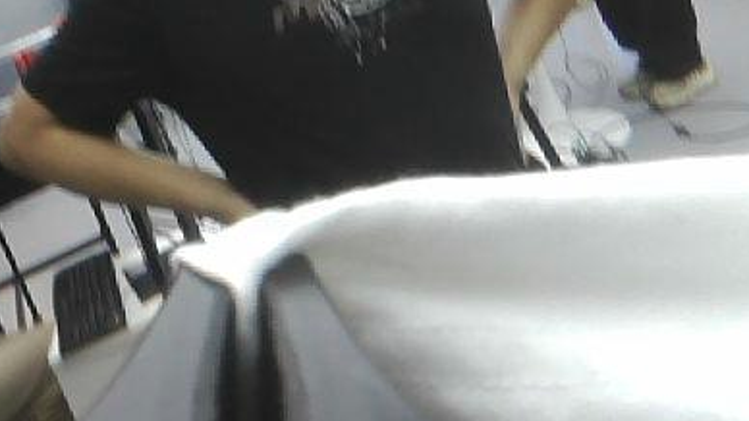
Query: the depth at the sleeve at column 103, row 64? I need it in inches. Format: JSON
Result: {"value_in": 39.2}
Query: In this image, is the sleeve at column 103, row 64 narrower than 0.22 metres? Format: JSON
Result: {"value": true}
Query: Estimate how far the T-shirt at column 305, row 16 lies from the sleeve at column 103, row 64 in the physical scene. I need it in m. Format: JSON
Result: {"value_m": 0.221}
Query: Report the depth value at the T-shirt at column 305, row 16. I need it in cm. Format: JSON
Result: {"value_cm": 93.8}
